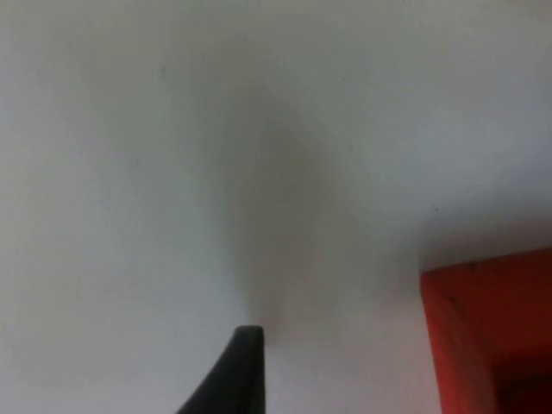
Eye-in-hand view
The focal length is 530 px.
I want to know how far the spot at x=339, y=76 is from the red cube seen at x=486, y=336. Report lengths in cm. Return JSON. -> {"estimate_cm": 6.8}
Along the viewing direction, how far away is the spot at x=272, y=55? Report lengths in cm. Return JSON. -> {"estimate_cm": 12.7}
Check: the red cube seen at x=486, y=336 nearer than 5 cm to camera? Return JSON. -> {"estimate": false}
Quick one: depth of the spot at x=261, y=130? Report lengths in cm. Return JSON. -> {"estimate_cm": 13.0}
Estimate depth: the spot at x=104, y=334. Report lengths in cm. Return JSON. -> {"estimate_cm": 13.8}
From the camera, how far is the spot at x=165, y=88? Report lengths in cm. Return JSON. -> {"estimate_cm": 12.9}
